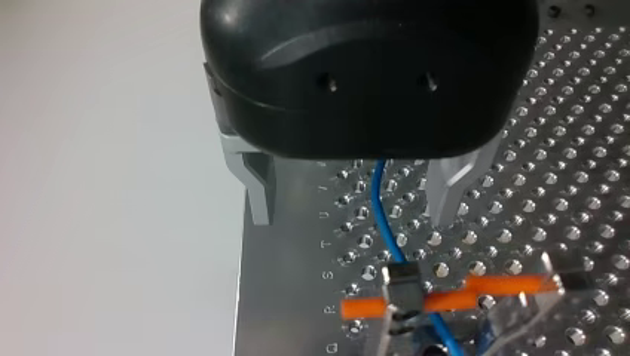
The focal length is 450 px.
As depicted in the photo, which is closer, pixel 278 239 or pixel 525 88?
pixel 278 239

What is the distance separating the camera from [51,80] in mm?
408

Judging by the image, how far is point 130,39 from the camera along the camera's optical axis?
439 millimetres

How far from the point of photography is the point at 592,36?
36.9 centimetres

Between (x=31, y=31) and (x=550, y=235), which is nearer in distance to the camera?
(x=550, y=235)

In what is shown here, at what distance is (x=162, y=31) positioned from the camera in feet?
1.46

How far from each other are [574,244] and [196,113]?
0.28 metres

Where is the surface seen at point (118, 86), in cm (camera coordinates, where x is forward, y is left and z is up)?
(39.7, 17.7, 9.2)

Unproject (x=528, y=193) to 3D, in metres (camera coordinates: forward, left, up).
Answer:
(0.279, -0.128, -0.001)

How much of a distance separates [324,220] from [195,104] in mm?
173

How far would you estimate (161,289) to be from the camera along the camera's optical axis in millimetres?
284

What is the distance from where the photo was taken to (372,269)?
0.832 feet

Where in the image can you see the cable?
(382, 215)

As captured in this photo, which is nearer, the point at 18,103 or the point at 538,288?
the point at 538,288

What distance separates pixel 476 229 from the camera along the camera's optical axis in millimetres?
266

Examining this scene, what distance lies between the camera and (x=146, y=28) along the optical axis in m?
0.45

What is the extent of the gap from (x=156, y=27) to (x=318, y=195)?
0.28m

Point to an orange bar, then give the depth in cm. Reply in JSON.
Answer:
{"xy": [446, 295], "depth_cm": 7.2}

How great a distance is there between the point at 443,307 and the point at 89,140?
35.9 cm
